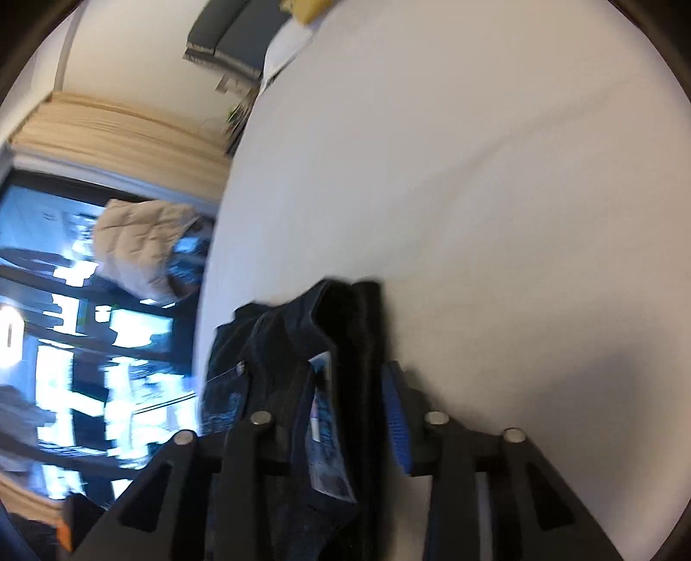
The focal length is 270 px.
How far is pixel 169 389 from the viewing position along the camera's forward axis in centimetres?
225.9

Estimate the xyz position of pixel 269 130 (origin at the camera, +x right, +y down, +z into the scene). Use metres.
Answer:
(-0.172, -0.377, 0.494)

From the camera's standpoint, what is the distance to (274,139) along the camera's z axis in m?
0.426

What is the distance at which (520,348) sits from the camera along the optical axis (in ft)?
0.280

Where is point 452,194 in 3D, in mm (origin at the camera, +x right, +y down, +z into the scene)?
(57, -54, 124)

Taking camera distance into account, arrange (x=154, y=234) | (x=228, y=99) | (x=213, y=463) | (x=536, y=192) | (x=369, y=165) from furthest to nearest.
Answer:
(x=228, y=99)
(x=154, y=234)
(x=369, y=165)
(x=536, y=192)
(x=213, y=463)

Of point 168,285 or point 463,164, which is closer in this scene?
point 463,164

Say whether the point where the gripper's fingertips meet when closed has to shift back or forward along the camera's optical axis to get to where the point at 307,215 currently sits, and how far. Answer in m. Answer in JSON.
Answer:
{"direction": "forward", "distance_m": 0.106}

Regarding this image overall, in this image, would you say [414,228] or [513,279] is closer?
[513,279]

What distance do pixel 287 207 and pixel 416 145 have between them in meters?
0.167

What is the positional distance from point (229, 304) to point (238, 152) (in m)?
0.692

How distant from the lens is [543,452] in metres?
0.065

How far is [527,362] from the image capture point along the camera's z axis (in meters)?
0.082

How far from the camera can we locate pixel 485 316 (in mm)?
100

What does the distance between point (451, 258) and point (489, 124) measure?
0.086 m

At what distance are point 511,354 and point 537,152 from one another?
97mm

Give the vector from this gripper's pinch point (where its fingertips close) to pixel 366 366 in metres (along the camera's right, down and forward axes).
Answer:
(0.009, -0.004, -0.008)

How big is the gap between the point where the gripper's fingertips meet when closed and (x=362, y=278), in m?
0.058

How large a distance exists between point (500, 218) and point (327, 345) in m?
0.103

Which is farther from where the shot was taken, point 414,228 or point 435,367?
point 414,228

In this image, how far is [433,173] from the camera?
137mm

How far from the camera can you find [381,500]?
0.107 meters

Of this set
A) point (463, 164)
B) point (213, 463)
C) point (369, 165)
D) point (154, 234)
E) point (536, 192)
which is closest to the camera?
point (213, 463)

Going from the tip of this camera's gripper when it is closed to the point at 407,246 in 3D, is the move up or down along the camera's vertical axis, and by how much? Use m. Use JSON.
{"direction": "up", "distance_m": 0.064}

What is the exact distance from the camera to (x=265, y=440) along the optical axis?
0.071 metres

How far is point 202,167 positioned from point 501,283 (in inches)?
76.27

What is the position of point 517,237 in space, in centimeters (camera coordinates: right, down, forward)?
(7.4, -2.6, 9.5)
